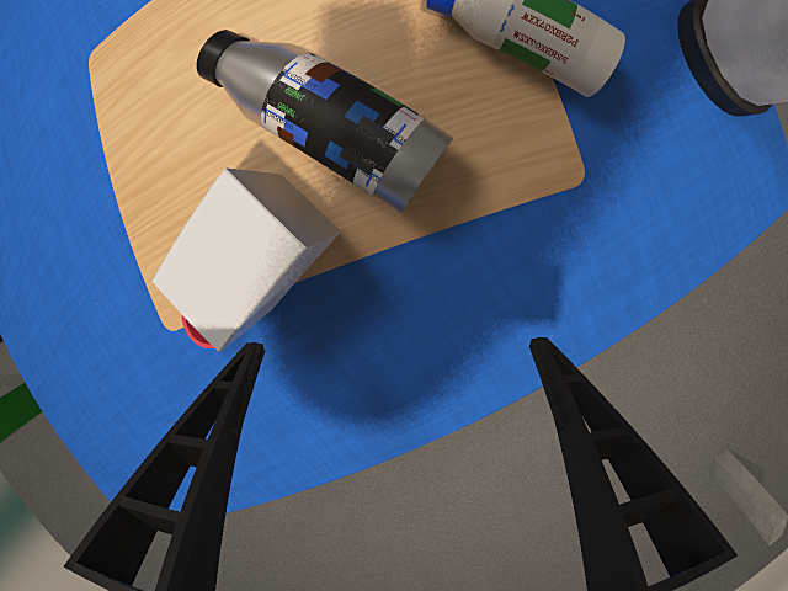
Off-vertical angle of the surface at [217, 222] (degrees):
90
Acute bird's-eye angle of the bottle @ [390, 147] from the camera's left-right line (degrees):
34
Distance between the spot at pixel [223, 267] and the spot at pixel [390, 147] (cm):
8.3
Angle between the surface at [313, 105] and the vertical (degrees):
86
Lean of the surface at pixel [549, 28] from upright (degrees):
62
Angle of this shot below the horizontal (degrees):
74
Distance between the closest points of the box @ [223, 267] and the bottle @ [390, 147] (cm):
1.8
